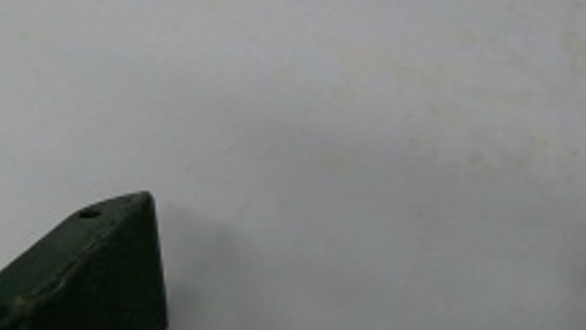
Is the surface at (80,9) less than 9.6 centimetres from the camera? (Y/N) N
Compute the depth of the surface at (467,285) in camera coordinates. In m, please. 0.098 metres
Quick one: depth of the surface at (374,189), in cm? 10.9 centimetres
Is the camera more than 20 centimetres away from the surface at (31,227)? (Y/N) N
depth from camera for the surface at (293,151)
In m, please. 0.115 metres
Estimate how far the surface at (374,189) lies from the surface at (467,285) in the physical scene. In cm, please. 2.4 centimetres
